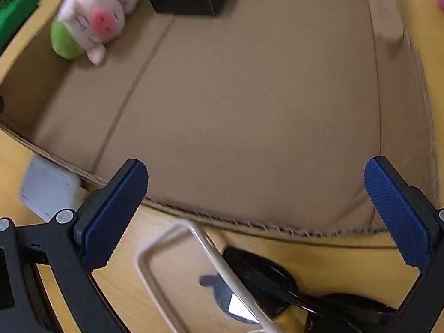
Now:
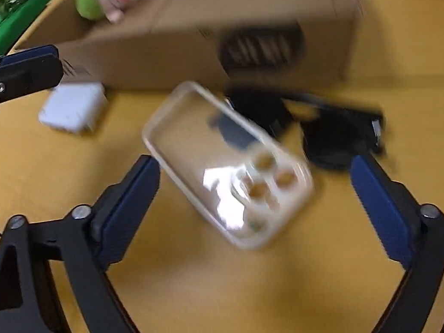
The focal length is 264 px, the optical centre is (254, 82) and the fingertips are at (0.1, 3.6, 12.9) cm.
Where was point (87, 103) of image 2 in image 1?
[65, 195]
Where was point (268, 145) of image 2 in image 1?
[265, 327]
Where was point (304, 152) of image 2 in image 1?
out of view
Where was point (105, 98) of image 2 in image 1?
[83, 189]
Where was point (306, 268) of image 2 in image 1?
out of view
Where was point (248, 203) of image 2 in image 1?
out of view
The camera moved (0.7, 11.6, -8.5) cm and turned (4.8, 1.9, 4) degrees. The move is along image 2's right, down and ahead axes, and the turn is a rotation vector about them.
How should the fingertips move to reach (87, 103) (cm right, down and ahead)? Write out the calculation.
In image 1: (65, 195)
Lens distortion: too large to triangulate
Depth by eye ≈ 24.5 cm
Right of the camera ≈ -18.1 cm
Down from the camera ≈ 2.3 cm
Offset = (right, down, depth) - fingertips = (-18.1, 2.3, 24.5) - (0.1, 3.6, 12.9) = (-18.2, -1.3, 11.6) cm
Is that point where the fingertips would close? no
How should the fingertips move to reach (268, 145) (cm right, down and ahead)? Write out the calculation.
In image 1: (265, 327)
Lens distortion: too large to triangulate
Depth by eye ≈ 17.6 cm
Right of the camera = (x - centre x) × depth / focal length = (268 - 254) × 17.6 / 264 = 0.9 cm
Down from the camera = (y - centre y) × depth / focal length = (145 - 82) × 17.6 / 264 = 4.2 cm
Offset = (right, down, depth) - fingertips = (0.9, 4.2, 17.6) - (0.1, 3.6, 12.9) = (0.8, 0.6, 4.7) cm
Is that point where the fingertips would close? no
